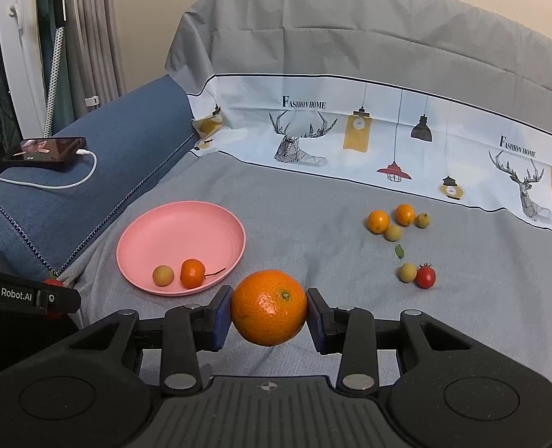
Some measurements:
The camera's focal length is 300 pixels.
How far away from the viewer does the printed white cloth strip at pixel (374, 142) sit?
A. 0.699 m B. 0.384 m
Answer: A
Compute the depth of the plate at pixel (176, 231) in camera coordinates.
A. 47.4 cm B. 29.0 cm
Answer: A
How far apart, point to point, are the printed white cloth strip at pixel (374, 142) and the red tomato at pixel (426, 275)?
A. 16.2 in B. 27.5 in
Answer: A
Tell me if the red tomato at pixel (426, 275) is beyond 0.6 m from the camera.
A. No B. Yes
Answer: A
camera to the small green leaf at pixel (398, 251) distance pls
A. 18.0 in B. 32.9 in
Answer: A
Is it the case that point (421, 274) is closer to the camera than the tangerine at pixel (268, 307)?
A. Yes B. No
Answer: B
